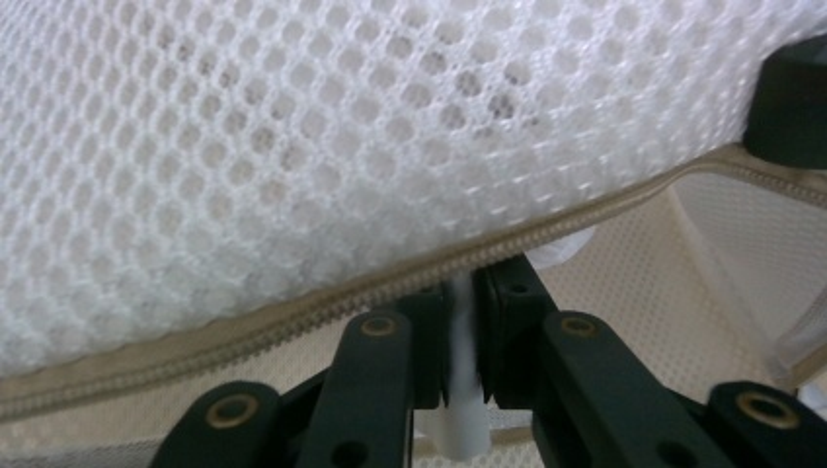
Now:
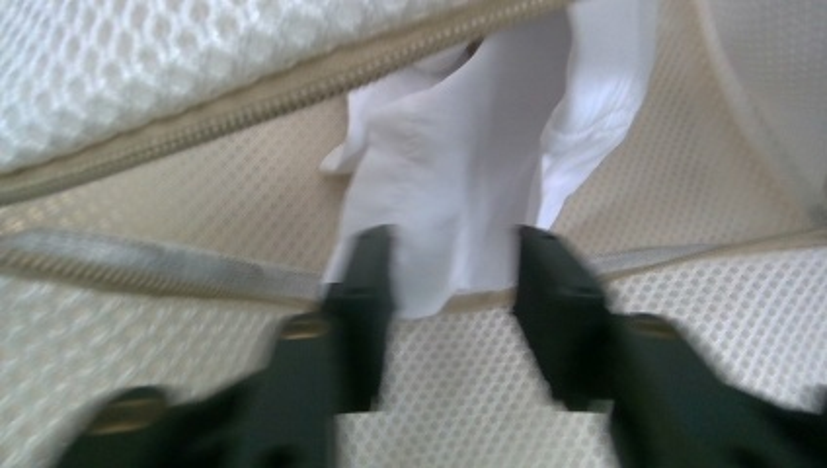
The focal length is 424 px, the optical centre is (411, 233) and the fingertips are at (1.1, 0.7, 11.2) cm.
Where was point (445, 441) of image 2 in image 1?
out of view
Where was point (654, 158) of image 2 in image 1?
[613, 292]
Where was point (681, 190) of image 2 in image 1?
[640, 326]
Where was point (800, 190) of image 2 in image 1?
[757, 338]
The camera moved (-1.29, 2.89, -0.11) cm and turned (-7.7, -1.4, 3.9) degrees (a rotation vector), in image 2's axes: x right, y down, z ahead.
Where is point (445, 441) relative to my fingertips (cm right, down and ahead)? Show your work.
Match in image 1: out of view, so can't triangulate
Estimated depth ≈ 14.2 cm
Right of the camera = (x - centre x) * depth / focal length = (445 - 411) * 14.2 / 424 = 1.1 cm
Down from the camera = (y - centre y) * depth / focal length = (441 - 233) * 14.2 / 424 = 7.0 cm
Offset = (right, down, depth) - fingertips = (1.1, 7.0, 14.2) - (1.1, 0.7, 11.2) = (0.0, 6.3, 3.0) cm
Is that point where the fingertips would close? no
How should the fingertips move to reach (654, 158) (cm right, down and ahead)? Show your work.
Match in image 1: (613, 292)
Lens distortion: small
Without the rotation = (613, 292) rotated by (7.7, 1.4, -3.9) degrees = (626, 221)
Disparity in y = 221 - 158 = 63 px
Pixels from centre = 221 - 233 = -12 px
Depth = (focal length * move down - pixels from centre * move ahead) / disparity = (424 * 2.89 - (-12) * (-0.11)) / 63 = (1225.36 - 1.32) / 63 = 1224.04 / 63 = 19.4 cm
Right of the camera = (x - centre x) * depth / focal length = (654 - 411) * 19.4 / 424 = 11.1 cm
Down from the camera = (y - centre y) * depth / focal length = (158 - 233) * 19.4 / 424 = -3.4 cm
Offset = (right, down, depth) - fingertips = (11.1, -3.4, 19.4) - (1.1, 0.7, 11.2) = (10.0, -4.1, 8.2) cm
Is that point where the fingertips would close? no
